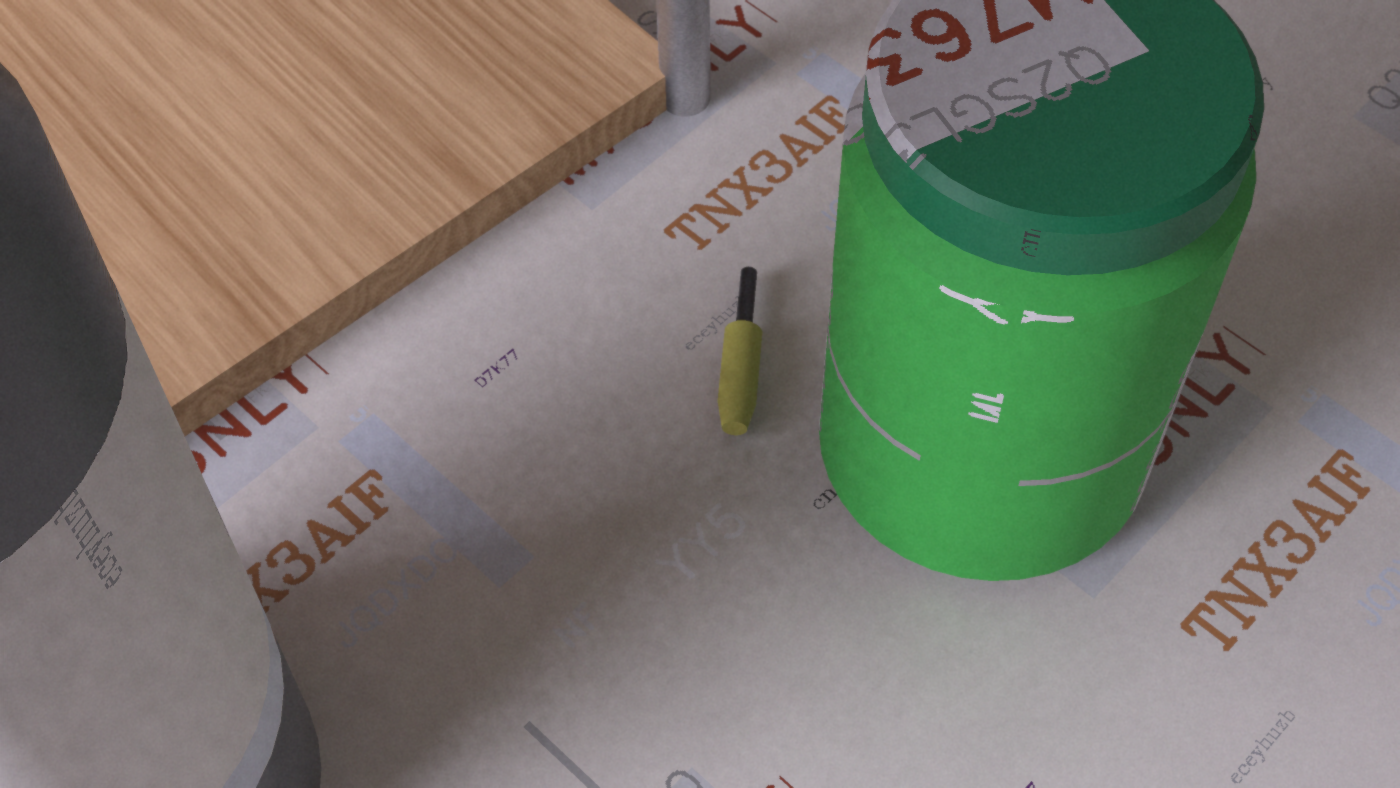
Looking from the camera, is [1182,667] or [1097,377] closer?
[1097,377]

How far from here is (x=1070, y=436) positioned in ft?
1.150

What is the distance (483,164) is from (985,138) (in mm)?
175

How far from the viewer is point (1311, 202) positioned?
1.513 ft

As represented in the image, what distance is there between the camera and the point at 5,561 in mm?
240

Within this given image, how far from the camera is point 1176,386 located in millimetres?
360

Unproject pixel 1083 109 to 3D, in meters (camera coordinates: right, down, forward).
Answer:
(0.065, -0.048, 0.315)

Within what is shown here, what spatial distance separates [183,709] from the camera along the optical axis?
0.300 m

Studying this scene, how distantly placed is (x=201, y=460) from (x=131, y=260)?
5.3cm

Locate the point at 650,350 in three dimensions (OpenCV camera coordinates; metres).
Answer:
(-0.012, -0.010, 0.439)

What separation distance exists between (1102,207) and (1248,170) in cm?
4.3

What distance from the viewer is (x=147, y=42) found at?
477 mm

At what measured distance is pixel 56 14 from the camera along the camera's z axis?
0.482 metres

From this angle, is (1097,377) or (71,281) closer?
(71,281)

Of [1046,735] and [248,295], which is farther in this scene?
[248,295]

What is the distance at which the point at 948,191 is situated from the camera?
307mm

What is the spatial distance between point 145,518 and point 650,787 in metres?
0.146
